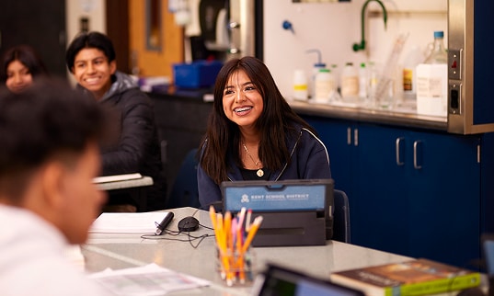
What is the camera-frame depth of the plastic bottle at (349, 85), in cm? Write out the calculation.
Opposite edges: (350, 62), (349, 102)
Actual size across the line of sight ≈ 22.7 cm
Size in the image = √((350 − 349)² + (102 − 62)²) = 40 px
Focal length ≈ 920 px
Depth = focal length × actual size ÷ size in the image = 920 × 22.7 ÷ 40 = 522.1 cm
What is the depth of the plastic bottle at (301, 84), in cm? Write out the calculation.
Opposite edges: (300, 69), (300, 100)
Actual size across the line of sight ≈ 17.6 cm
Size in the image = 100 − 69 = 31 px
Depth = focal length × actual size ÷ size in the image = 920 × 17.6 ÷ 31 = 522.3 cm
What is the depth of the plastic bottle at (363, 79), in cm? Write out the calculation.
Opposite edges: (363, 62), (364, 100)
Actual size across the line of sight ≈ 21.2 cm
Size in the image = √((364 − 363)² + (100 − 62)²) = 38 px
Depth = focal length × actual size ÷ size in the image = 920 × 21.2 ÷ 38 = 513.3 cm
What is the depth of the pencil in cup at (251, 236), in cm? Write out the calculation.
Opposite edges: (259, 216), (241, 252)
Actual size across the line of sight ≈ 10.8 cm
Size in the image = √((259 − 241)² + (252 − 216)²) = 40 px
Depth = focal length × actual size ÷ size in the image = 920 × 10.8 ÷ 40 = 248.4 cm
